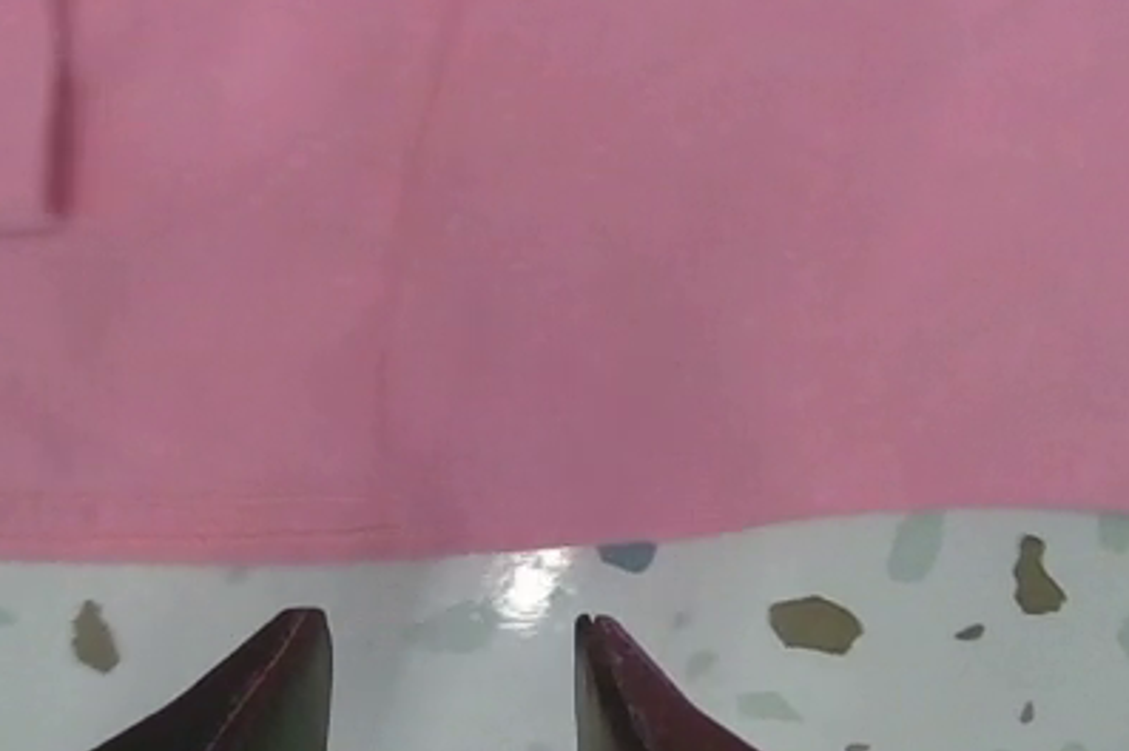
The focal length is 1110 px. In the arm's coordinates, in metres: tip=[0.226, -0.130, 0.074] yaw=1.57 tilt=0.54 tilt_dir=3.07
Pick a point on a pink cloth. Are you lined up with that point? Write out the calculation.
Pink cloth: at (123, 157)
Where the gripper would land: (447, 476)
Offset right in the picture ≈ -0.055 m
Offset up in the picture ≈ 0.058 m
Picture right, in the arm's axes = (cos(yaw), sin(yaw)) = (cos(1.57), sin(1.57)) = (0.001, 1.000)
Picture up, in the arm's axes = (-sin(yaw), cos(yaw)) = (-1.000, 0.001)
Move = offset right × picture right + offset up × picture up = -0.055 × (0.001, 1.000) + 0.058 × (-1.000, 0.001) = (-0.058, -0.055) m
New position = tip + move = (0.226, -0.130) + (-0.058, -0.055) = (0.168, -0.185) m
Length of the move = √((-0.058)² + (-0.055)²) = 0.080 m
Lined up (within 0.02 m)? 0.080 ≥ 0.02, so no
